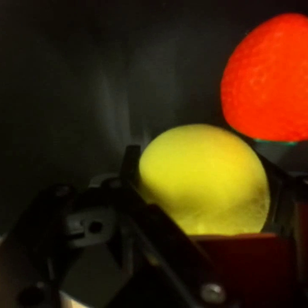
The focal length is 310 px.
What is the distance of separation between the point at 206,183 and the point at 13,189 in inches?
3.36

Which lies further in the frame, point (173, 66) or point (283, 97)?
point (173, 66)

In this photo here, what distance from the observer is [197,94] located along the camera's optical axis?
15.6 cm

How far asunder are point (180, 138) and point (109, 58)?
5.5cm

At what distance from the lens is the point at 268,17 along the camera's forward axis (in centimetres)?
13.3

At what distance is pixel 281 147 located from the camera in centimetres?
16.8

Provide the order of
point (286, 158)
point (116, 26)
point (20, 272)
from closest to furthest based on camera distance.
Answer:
point (20, 272) → point (116, 26) → point (286, 158)

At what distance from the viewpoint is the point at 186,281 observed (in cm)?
6.8

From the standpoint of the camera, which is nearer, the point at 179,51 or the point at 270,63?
the point at 270,63

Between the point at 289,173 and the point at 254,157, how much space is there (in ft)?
0.140

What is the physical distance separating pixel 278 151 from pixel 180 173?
71 millimetres

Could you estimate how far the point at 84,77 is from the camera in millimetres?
154

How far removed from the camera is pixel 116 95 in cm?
16.3

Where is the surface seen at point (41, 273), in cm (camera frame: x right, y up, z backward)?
(-3.0, -3.2, -8.2)

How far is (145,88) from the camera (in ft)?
0.521

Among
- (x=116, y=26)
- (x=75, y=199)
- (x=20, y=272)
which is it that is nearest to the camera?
(x=20, y=272)

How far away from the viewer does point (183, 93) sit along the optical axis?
0.157 m

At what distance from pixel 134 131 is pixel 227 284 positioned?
0.373ft

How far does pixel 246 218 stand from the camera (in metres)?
0.123

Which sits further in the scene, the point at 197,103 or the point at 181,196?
the point at 197,103

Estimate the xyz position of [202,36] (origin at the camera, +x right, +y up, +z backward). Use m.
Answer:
(0.022, 0.052, -0.141)

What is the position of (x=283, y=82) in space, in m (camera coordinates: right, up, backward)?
(0.049, 0.027, -0.121)
